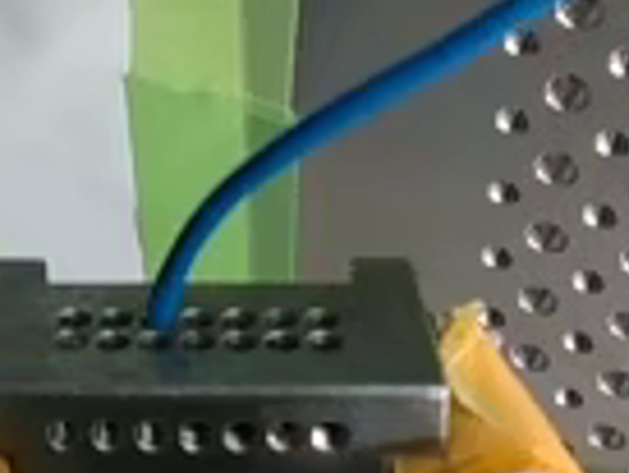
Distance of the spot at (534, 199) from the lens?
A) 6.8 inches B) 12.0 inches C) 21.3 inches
B) 12.0 inches
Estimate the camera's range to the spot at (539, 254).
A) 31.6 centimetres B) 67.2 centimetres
A) 31.6 centimetres
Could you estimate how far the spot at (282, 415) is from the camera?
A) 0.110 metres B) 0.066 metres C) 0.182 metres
A) 0.110 metres
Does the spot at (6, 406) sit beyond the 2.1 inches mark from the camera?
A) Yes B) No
A) Yes
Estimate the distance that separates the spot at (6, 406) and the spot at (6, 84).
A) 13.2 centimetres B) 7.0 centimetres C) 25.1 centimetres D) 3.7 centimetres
C) 25.1 centimetres
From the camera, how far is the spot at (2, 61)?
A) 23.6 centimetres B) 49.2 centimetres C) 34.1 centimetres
C) 34.1 centimetres
